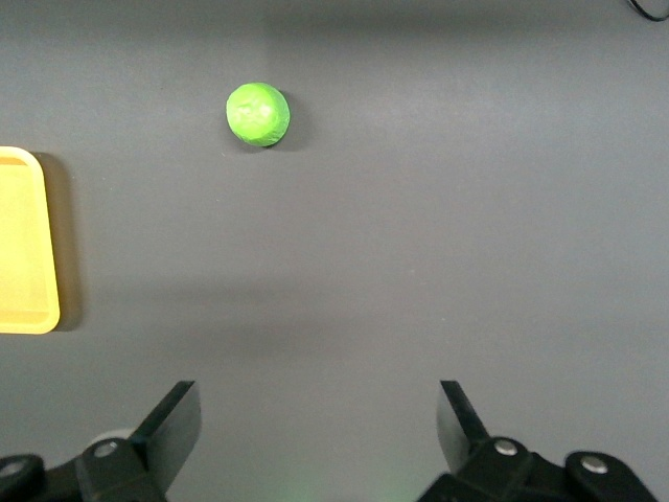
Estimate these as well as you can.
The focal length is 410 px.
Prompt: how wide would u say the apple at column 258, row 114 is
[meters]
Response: Approximately 0.079 metres.

